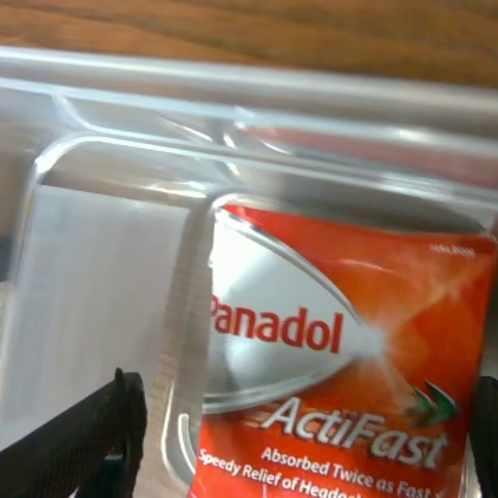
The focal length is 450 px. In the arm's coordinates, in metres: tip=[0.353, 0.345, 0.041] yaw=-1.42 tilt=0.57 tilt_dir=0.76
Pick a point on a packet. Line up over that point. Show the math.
Packet: pixel (349, 305)
Where the gripper would land: (309, 409)
Error right in the image ≈ 0.007 m
Error up in the image ≈ 0.022 m
Image right, in the arm's axes = (cos(yaw), sin(yaw)) = (cos(-1.42), sin(-1.42)) = (0.150, -0.989)
Image up, in the arm's axes = (-sin(yaw), cos(yaw)) = (0.989, 0.150)
Move = error right × image right + error up × image up = 0.007 × (0.150, -0.989) + 0.022 × (0.989, 0.150) = (0.023, -0.004) m
Target = tip + move = (0.353, 0.345) + (0.023, -0.004) = (0.376, 0.341) m
Length of the move = √(0.023² + (-0.004)²) = 0.023 m
Already lined up (within 0.02 m)? 0.023 ≥ 0.02, so no
